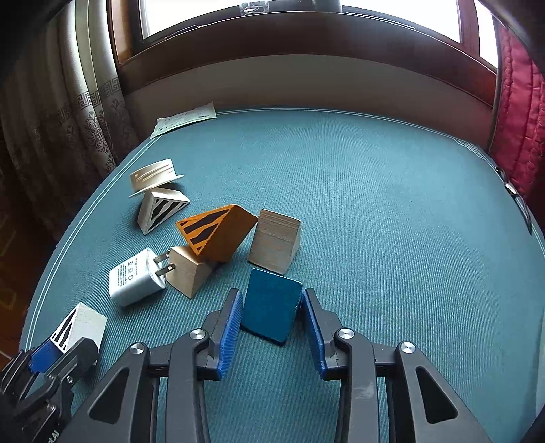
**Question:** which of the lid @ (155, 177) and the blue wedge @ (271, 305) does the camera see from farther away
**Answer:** the lid

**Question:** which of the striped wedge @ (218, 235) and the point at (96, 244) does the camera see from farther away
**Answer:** the point at (96, 244)

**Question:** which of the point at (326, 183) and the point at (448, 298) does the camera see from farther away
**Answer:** the point at (326, 183)

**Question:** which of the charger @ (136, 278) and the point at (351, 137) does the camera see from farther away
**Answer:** the point at (351, 137)

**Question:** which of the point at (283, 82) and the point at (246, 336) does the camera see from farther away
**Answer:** the point at (283, 82)

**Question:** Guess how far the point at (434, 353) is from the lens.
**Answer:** ~3.6in

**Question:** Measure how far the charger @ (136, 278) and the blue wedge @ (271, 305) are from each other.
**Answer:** ~3.7in

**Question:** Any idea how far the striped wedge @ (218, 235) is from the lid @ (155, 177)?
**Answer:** ~4.2in

